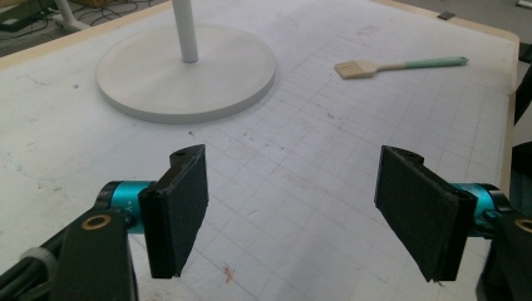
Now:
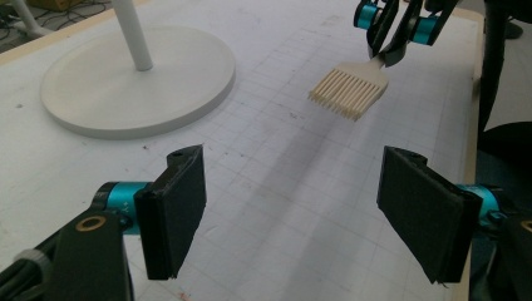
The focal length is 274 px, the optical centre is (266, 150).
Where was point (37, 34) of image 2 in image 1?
[72, 27]
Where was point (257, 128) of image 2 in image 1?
[297, 124]
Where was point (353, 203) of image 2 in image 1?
hidden
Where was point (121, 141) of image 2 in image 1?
[168, 125]
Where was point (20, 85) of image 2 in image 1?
[76, 68]
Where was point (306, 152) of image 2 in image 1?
[344, 150]
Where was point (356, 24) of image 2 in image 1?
moved
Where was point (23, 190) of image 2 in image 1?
[80, 161]
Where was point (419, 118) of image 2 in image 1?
[454, 128]
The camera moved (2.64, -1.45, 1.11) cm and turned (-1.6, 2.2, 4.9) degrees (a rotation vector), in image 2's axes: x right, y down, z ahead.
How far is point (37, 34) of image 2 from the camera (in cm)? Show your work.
Match in image 1: (72, 27)
Lens distortion: small
Corrected for the turn = (72, 27) rotated by (1.6, -2.2, -4.9) degrees = (42, 32)
Shift in x = 42 - 37 = 5 px, too small to triangulate
Depth ≈ 146.5 cm
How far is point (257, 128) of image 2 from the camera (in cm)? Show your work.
Match in image 1: (297, 124)
Lens distortion: small
Corrected for the turn = (297, 124) rotated by (1.6, -2.2, -4.9) degrees = (284, 114)
Shift in x = 284 - 257 = 27 px
Pixels from centre = 284 - 266 = 18 px
Depth = (focal length · move right - pixels from centre · move ahead) / shift = (274 · 2.64 - 18 · 1.11) / 27 = (723.36 - 19.98) / 27 = 703.38 / 27 = 26.1 cm
